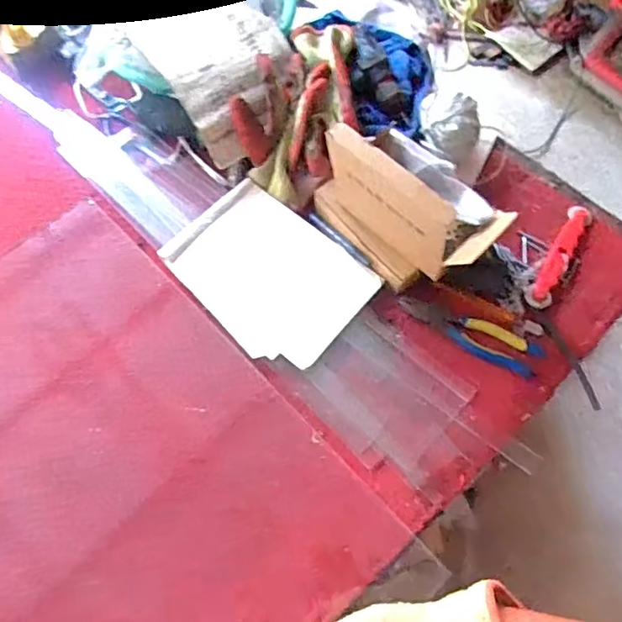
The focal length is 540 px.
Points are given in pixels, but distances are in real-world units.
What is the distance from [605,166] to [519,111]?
1.235 feet

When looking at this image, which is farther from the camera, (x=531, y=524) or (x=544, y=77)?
(x=544, y=77)

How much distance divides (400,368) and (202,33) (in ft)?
1.871

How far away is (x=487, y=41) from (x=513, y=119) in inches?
15.38

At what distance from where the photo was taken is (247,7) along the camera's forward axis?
0.826 m

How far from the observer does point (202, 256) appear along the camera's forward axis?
2.500 feet

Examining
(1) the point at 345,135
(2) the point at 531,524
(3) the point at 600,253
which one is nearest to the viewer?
(1) the point at 345,135

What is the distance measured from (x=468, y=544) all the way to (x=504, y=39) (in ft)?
6.415

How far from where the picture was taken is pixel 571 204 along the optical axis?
82.5cm

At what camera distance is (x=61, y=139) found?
89.7 cm

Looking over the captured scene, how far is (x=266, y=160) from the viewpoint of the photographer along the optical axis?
2.610ft

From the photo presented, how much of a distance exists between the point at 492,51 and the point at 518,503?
172.7 centimetres

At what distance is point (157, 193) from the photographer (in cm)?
83.5

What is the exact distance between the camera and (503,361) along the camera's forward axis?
27.99 inches

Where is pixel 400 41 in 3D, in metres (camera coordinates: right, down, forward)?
(0.148, -0.446, 0.898)

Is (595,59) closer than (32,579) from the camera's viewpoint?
No

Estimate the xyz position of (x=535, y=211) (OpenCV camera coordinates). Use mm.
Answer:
(342, -152, 829)

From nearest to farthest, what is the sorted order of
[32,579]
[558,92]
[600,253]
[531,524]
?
1. [32,579]
2. [600,253]
3. [531,524]
4. [558,92]

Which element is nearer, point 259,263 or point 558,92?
point 259,263

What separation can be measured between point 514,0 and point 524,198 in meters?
1.793

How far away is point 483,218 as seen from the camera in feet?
2.280

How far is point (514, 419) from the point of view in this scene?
2.255 feet

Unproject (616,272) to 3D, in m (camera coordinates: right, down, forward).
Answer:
(0.431, -0.054, 0.766)
